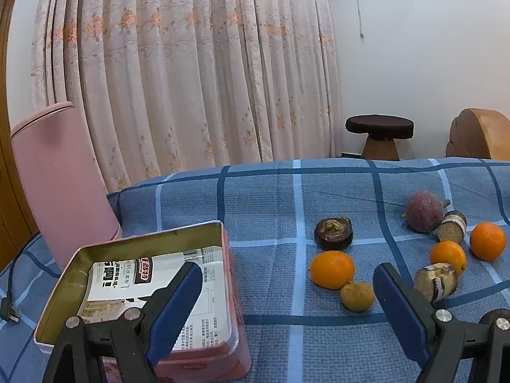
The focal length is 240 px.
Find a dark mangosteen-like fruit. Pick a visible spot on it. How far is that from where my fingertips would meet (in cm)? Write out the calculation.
Where the fingertips would meet: pixel (285, 262), depth ≈ 13.1 cm
Dark mangosteen-like fruit: pixel (333, 233), depth ≈ 24.6 cm
Ahead = object depth - fingertip depth = 24.6 - 13.1 = 11.5 cm
Right of the fingertips ≈ 5.0 cm
Down from the fingertips ≈ 0.1 cm
Straight-line distance = sqrt(ahead^2 + right^2 + down^2) = sqrt(11.5^2 + 5.0^2 + 0.1^2) = 12.5 cm
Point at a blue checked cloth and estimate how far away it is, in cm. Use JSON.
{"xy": [292, 366], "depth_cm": 13.6}
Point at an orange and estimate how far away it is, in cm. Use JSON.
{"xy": [332, 269], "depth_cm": 19.3}
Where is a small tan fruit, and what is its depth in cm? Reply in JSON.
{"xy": [356, 296], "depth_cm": 17.3}
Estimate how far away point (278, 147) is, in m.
1.649
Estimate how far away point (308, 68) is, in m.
1.811
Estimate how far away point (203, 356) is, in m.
0.112
